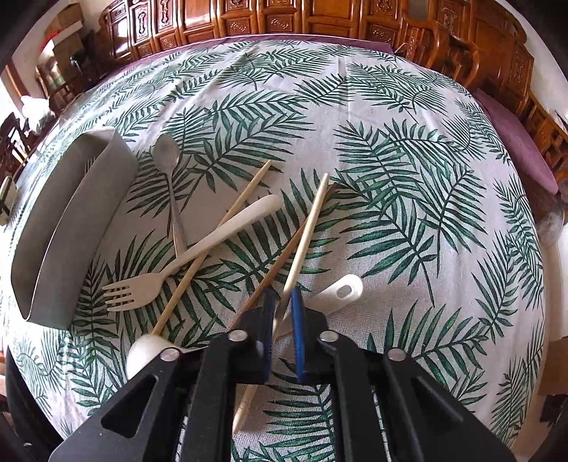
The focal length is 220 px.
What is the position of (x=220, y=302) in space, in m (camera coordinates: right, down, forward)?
(-0.039, 0.040, 0.131)

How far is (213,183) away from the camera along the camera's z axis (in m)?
0.169

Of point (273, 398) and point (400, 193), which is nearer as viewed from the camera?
point (273, 398)

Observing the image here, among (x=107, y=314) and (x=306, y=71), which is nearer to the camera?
(x=107, y=314)

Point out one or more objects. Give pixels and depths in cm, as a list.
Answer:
- pale chopstick (307, 227): 14.2 cm

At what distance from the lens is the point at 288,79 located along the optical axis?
0.239 metres

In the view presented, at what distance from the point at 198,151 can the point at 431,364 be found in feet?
0.858

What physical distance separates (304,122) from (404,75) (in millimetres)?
269

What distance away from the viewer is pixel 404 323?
119 mm

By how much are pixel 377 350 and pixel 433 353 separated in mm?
45

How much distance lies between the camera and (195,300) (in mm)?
132

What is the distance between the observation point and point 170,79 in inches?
11.18

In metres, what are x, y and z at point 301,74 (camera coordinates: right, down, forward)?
(0.026, -0.236, 0.245)

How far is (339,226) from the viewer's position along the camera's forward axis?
14.8 centimetres

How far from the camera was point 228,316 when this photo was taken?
0.128 metres

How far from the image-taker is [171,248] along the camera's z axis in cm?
14.8

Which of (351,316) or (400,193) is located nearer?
(351,316)

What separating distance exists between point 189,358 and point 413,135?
0.876ft
